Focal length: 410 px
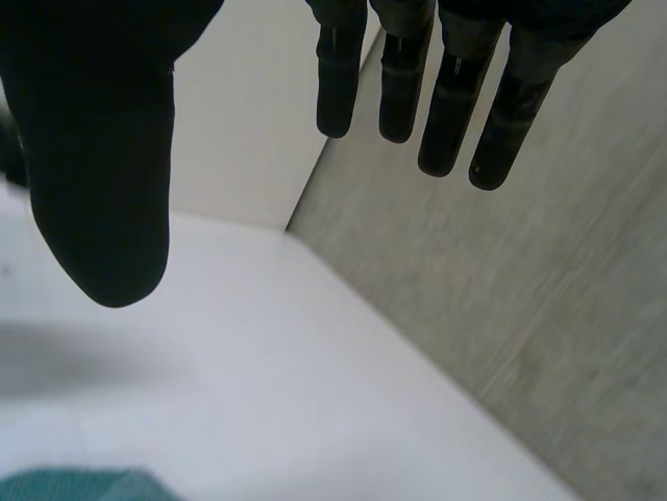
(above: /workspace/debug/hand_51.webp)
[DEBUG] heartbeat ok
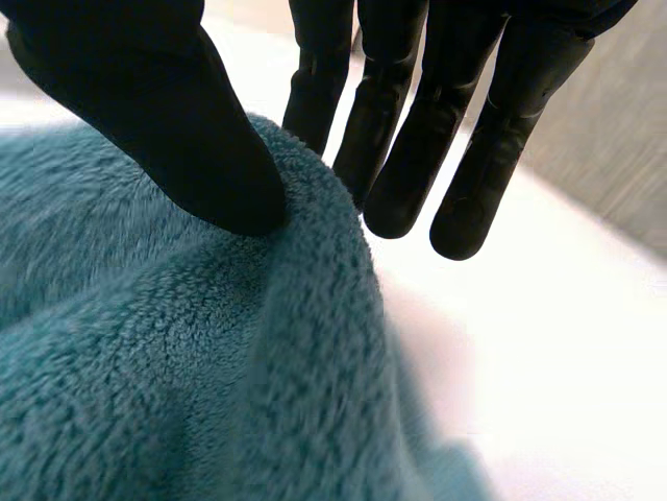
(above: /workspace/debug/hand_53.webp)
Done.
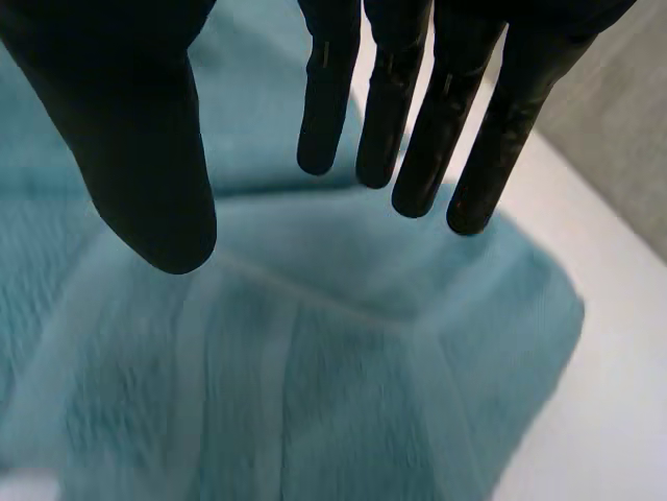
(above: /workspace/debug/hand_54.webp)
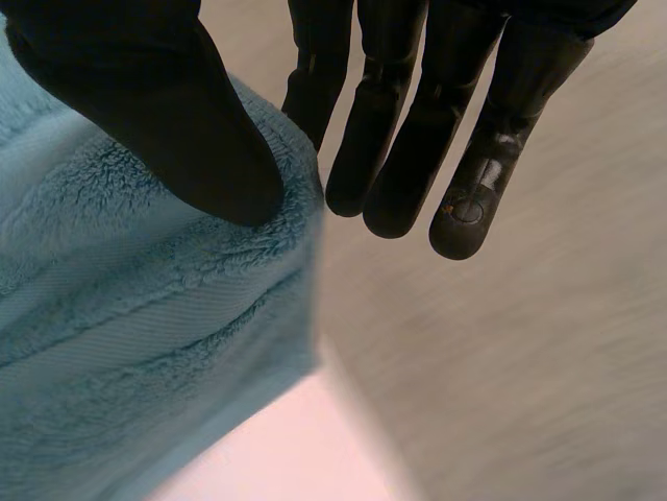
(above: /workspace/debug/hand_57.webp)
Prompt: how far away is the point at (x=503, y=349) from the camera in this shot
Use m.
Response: Approximately 0.557 meters.

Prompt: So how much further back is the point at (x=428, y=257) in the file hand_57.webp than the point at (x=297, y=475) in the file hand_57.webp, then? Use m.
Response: Approximately 0.144 meters.

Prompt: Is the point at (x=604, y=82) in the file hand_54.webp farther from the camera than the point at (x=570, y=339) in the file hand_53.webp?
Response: Yes.

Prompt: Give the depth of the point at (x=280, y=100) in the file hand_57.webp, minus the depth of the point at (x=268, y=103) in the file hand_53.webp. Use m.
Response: 0.175 meters.

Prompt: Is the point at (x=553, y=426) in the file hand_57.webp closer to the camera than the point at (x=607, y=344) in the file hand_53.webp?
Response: No.

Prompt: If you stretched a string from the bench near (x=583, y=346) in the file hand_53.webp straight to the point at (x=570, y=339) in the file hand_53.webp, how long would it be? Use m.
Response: Approximately 0.010 meters.

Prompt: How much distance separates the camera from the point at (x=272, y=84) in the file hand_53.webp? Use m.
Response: Approximately 0.520 meters.

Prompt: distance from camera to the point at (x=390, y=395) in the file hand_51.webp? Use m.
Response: Approximately 0.570 meters.

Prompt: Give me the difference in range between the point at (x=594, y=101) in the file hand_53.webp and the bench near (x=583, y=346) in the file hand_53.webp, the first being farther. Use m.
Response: Approximately 0.220 meters.

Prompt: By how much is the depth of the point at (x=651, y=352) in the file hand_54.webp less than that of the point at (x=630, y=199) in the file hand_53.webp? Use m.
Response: 0.108 meters.

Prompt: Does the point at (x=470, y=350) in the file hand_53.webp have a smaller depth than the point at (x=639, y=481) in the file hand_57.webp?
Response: Yes.

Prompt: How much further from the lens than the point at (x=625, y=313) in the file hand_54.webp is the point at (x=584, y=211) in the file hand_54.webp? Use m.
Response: Approximately 0.093 meters.

